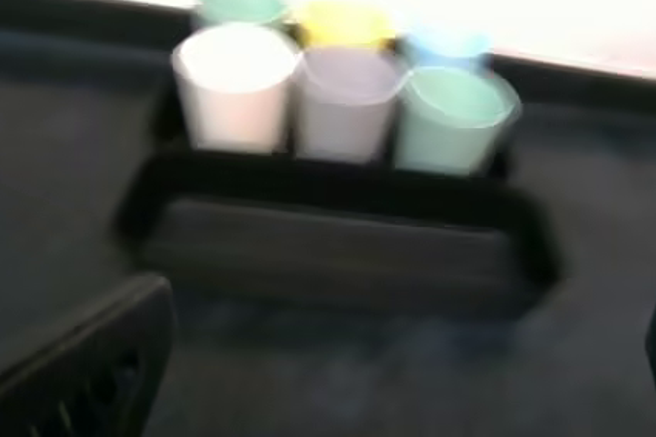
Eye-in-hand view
In this image, is the white cup at <235, 60> narrower than 1 inch?
no
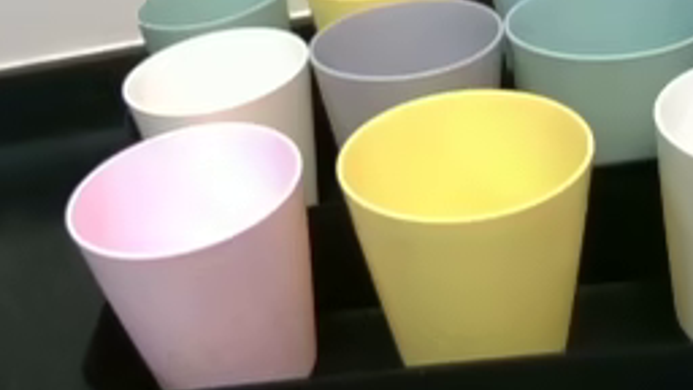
In this image, is the pink cup at <185, 209> narrower than 1 inch?
no
